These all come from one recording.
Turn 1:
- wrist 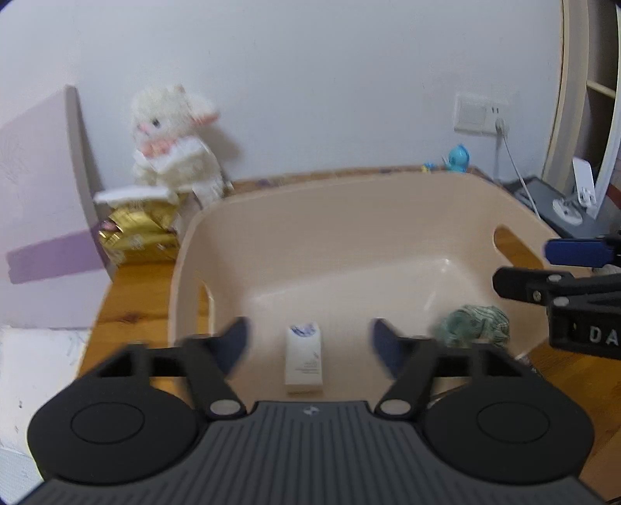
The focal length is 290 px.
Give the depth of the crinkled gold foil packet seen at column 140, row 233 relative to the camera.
About 33.8 cm.
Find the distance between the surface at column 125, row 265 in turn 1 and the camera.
About 35.9 cm.
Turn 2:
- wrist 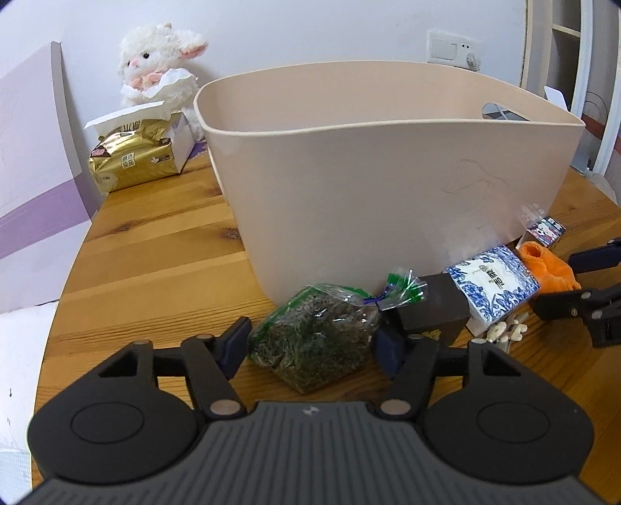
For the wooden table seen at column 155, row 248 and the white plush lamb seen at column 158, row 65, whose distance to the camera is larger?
The white plush lamb.
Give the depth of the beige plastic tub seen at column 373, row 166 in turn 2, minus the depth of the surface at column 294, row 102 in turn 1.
-37.7 cm.
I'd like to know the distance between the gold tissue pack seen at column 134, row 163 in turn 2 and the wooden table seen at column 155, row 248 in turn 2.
About 15.7 cm.
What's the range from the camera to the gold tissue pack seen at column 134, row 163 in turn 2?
About 30.5 cm.
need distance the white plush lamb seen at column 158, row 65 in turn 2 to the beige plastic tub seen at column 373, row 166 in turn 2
About 42.4 cm.
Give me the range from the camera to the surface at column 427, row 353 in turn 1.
About 8.6 cm.
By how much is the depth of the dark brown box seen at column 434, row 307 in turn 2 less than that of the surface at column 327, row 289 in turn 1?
17.0 cm.
